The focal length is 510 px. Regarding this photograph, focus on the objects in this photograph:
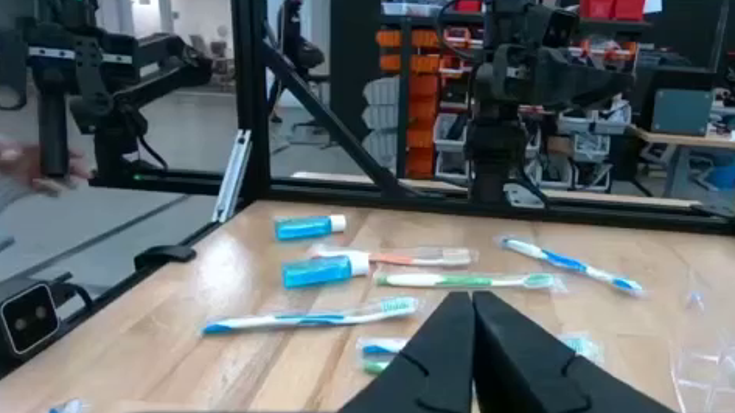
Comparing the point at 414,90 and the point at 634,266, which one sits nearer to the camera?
the point at 634,266

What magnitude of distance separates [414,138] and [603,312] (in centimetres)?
240.0

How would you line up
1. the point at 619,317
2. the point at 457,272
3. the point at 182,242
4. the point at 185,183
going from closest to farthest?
1. the point at 619,317
2. the point at 457,272
3. the point at 182,242
4. the point at 185,183

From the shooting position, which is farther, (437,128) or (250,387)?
(437,128)

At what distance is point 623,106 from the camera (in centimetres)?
211.3

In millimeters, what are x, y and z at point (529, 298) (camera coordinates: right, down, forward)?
(166, 95, 498)

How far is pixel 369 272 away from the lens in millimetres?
556

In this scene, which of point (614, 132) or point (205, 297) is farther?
point (614, 132)

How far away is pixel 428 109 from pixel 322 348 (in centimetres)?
243.4

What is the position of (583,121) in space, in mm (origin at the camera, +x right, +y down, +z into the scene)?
(962, -378, 2156)

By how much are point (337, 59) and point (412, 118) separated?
180.6cm

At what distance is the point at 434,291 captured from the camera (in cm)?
51.3

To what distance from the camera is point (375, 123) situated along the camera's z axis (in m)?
2.979

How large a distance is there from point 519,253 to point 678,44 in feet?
14.567

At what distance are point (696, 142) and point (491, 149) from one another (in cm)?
176.2

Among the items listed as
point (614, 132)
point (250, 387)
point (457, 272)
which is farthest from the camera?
point (614, 132)

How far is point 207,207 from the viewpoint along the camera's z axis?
2.629 ft

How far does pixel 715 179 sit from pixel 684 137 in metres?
1.784

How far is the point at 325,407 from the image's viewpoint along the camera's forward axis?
0.347 m

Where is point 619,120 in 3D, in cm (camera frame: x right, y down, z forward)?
(110.8, -38.1, 211.4)

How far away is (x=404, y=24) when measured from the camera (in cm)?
268.3

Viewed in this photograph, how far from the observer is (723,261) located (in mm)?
591

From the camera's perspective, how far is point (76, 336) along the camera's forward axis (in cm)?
43.1
